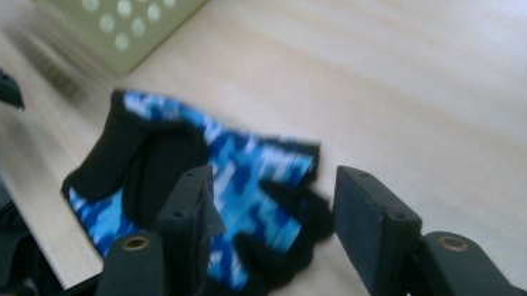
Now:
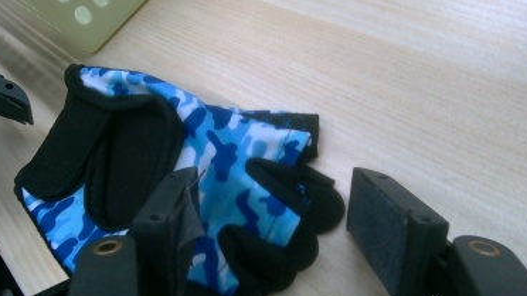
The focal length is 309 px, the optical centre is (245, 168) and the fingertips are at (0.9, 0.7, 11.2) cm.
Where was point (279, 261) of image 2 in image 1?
[281, 263]
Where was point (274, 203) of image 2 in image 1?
[280, 215]
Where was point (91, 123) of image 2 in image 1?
[129, 141]
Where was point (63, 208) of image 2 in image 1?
[103, 209]
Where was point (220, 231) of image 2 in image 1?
[234, 236]
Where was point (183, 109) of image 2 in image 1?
[208, 136]
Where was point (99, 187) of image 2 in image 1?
[134, 192]
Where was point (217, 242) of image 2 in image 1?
[231, 245]
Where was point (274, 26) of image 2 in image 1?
[287, 61]
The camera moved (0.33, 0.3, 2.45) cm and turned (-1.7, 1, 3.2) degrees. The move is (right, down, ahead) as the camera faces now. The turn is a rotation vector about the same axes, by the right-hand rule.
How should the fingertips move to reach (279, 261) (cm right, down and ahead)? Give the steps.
In image 1: (281, 263)
Lens distortion: small
Corrected for the turn = (281, 263) rotated by (1.7, -1, -3.2) degrees = (280, 251)
Shift in y = 251 - 261 = -10 px
Pixels from centre = 251 - 168 = 83 px
Depth = (focal length * move down - pixels from centre * move ahead) / shift = (309 * 0.3 - 83 * 2.45) / (-10) = (92.7 - 203.35) / (-10) = -110.65 / (-10) = 11.1 cm
Right of the camera = (x - centre x) * depth / focal length = (279 - 245) * 11.1 / 309 = 1.2 cm
Down from the camera = (y - centre y) * depth / focal length = (261 - 168) * 11.1 / 309 = 3.3 cm
From the fingertips = (right, down, depth) - fingertips = (1.2, 3.3, 11.1) - (0.9, 0.7, 11.2) = (0.3, 2.6, -0.1) cm
Would the fingertips close on that exact spot? no
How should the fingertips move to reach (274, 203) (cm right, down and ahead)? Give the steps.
In image 1: (280, 215)
Lens distortion: small
Corrected for the turn = (280, 215) rotated by (1.7, -1, -3.2) degrees = (277, 204)
Shift in x = 277 - 274 = 3 px, too small to triangulate
Depth ≈ 10.8 cm
Right of the camera = (x - centre x) * depth / focal length = (274 - 245) * 10.8 / 309 = 1.0 cm
Down from the camera = (y - centre y) * depth / focal length = (203 - 168) * 10.8 / 309 = 1.2 cm
From the fingertips = (right, down, depth) - fingertips = (1.0, 1.2, 10.8) - (0.9, 0.7, 11.2) = (0.1, 0.5, -0.4) cm
Would the fingertips close on that exact spot? yes
